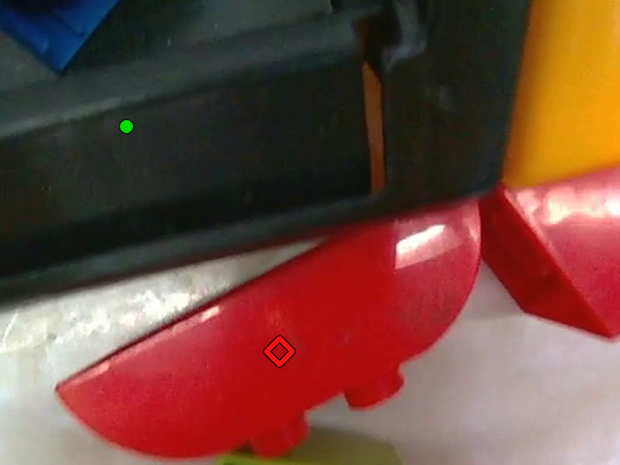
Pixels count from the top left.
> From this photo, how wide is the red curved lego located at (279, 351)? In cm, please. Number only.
2.0
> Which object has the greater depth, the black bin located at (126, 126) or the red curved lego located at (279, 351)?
red curved lego
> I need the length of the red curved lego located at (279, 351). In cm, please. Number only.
5.6
